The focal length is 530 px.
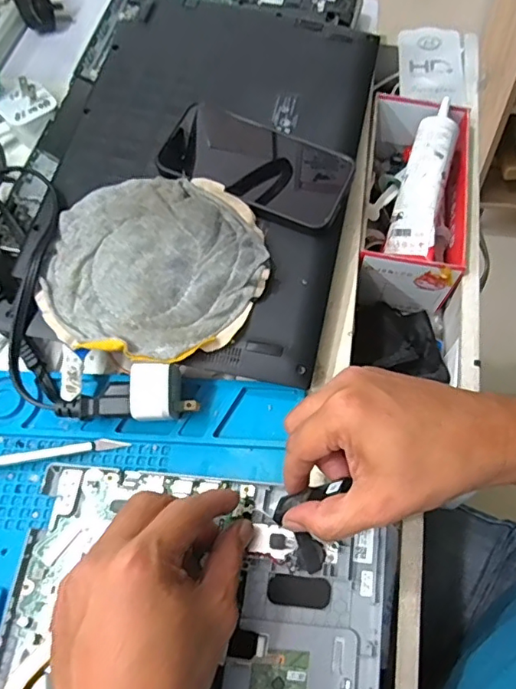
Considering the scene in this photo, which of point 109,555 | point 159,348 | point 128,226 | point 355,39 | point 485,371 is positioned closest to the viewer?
point 109,555

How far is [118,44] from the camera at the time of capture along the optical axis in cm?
52.8

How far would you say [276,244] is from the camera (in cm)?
42.4

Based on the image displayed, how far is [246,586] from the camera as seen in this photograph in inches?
13.19

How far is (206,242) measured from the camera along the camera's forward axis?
0.409 m

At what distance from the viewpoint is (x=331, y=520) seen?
0.290m

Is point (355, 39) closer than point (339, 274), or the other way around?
point (339, 274)

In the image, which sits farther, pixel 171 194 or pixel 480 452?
pixel 171 194

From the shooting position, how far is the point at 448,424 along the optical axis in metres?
0.273

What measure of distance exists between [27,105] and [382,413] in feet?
1.432

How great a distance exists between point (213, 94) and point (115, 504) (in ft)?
1.131

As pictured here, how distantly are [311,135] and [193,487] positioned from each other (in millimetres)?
302

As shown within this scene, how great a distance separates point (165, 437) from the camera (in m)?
0.394

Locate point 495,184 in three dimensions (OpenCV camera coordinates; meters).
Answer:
(0.557, -0.368, 1.204)

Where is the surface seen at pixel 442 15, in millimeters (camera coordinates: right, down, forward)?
(441, -761, 1265)

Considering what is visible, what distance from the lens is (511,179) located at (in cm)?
113.9

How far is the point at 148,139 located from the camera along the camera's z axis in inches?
18.62

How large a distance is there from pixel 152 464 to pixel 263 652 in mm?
148

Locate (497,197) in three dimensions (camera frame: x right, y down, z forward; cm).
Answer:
(56.3, -33.9, 120.6)

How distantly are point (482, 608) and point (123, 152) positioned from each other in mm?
513

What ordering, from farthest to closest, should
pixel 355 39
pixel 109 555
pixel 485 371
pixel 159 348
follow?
pixel 485 371 > pixel 355 39 > pixel 159 348 > pixel 109 555

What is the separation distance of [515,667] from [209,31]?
0.571 meters

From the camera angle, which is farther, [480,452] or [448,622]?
[448,622]
